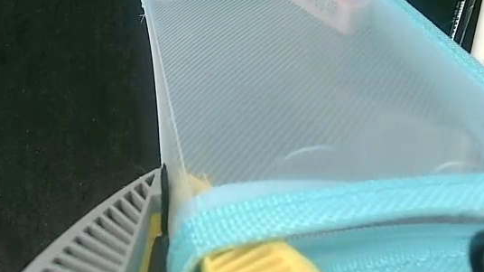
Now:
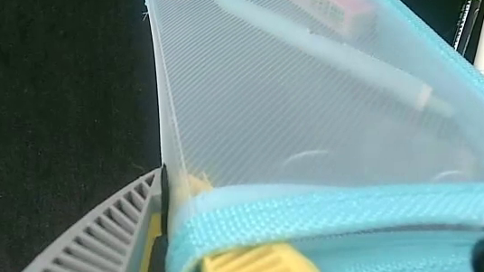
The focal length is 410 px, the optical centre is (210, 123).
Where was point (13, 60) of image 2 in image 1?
[10, 59]
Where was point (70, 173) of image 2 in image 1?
[68, 172]
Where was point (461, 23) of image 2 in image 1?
[456, 19]
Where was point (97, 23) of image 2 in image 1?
[94, 23]
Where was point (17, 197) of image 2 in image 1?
[15, 196]
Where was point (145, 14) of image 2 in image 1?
[142, 16]
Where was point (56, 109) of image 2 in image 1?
[53, 109]
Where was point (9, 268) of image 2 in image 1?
[8, 267]
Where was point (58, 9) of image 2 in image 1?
[54, 9]
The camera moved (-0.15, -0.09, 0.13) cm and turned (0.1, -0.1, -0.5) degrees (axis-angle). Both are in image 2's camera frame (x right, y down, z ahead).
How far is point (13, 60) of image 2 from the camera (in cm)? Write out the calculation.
In image 1: (10, 59)
Lens distortion: small
With the camera's turn undone = (10, 59) rotated by (-0.1, 0.1, 0.5) degrees = (12, 58)
Shift in y = 58 - 60 = -2 px, too small to triangulate
Estimated depth: about 28.0 cm
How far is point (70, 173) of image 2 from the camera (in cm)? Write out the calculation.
In image 1: (68, 172)
Lens distortion: small
With the camera's turn undone = (68, 172) rotated by (-0.1, 0.1, 0.5) degrees = (68, 171)
Shift in x = 68 - 70 = -2 px, too small to triangulate
Estimated depth: about 27.4 cm
